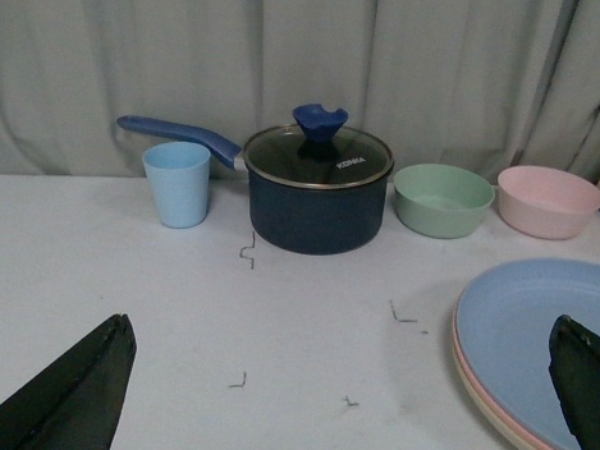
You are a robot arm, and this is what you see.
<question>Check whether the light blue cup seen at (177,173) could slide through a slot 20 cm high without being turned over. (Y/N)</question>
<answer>Y</answer>
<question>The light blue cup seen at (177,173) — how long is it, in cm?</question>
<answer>Approximately 10.1 cm</answer>
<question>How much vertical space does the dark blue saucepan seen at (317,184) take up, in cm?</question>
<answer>Approximately 13.7 cm</answer>
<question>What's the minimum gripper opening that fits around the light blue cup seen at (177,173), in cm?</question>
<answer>Approximately 6.3 cm</answer>
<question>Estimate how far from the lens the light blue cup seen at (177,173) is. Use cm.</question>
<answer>Approximately 55.2 cm</answer>
